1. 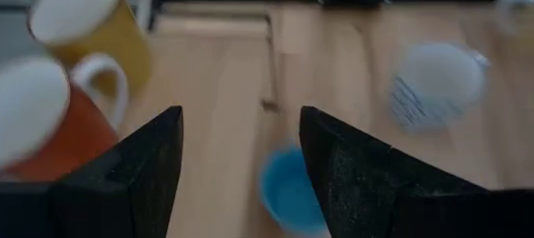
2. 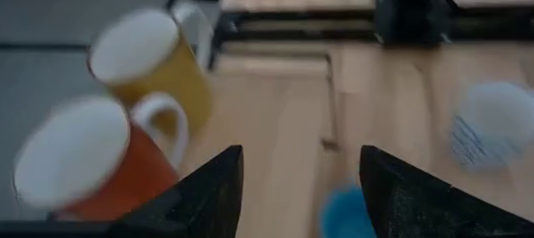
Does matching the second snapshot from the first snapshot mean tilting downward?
no
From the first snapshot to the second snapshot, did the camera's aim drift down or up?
up
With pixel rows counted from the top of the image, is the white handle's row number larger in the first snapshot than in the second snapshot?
no
